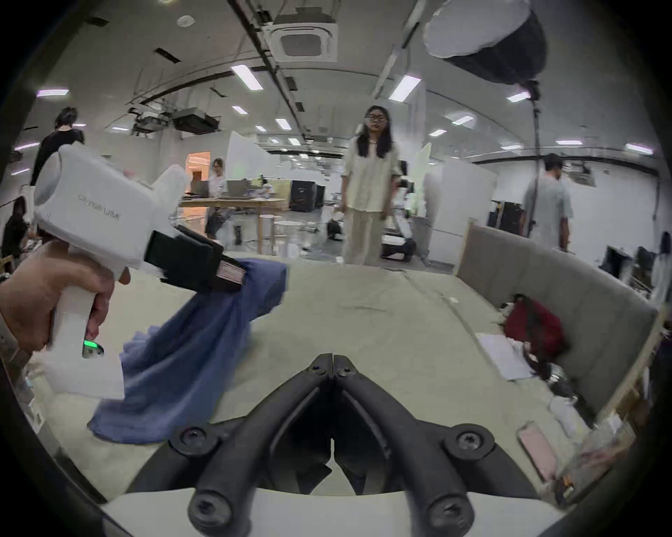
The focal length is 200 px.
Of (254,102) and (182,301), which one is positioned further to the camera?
(254,102)

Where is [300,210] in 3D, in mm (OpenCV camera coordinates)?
(-1392, -2264, 7419)

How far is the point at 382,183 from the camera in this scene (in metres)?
1.32

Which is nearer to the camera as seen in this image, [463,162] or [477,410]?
[477,410]

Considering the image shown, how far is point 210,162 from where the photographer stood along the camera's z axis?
535.5 cm

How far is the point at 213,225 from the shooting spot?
2290mm

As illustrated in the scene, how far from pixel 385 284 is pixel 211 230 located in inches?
94.96

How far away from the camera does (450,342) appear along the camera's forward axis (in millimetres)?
507

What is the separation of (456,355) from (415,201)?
337.4 centimetres

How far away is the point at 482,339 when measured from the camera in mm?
502

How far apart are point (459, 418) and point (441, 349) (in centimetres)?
22.6

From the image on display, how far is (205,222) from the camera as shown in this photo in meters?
2.30

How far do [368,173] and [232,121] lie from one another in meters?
7.49

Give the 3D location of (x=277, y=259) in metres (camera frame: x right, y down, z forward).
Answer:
(-0.312, -0.048, 1.021)

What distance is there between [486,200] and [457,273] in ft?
8.14

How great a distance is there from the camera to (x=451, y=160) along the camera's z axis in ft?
7.92

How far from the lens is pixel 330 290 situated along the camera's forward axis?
2.498ft

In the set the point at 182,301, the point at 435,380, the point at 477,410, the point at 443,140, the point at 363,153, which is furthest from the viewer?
the point at 443,140

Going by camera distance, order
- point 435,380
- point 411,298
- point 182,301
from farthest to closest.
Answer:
point 411,298, point 182,301, point 435,380

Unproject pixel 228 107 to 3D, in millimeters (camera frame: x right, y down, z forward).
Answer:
(-3817, -5732, 4819)

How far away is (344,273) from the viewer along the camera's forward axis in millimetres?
947

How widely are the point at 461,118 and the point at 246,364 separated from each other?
27.285ft
